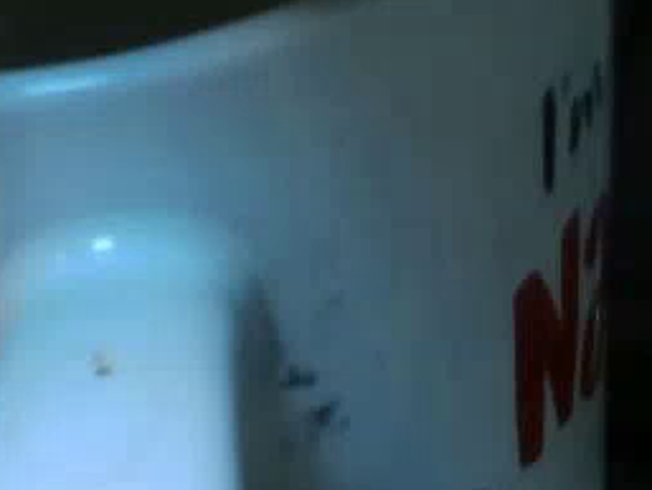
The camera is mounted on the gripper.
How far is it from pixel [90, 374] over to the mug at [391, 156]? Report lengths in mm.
Around 27 millimeters
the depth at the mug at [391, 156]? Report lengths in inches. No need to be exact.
Around 4 inches
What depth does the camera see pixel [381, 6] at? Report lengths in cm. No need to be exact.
Around 10 centimeters
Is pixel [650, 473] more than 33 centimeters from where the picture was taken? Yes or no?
No
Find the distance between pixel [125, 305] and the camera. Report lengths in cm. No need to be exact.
Around 10 centimeters
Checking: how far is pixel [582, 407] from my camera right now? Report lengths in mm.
Around 144 millimeters
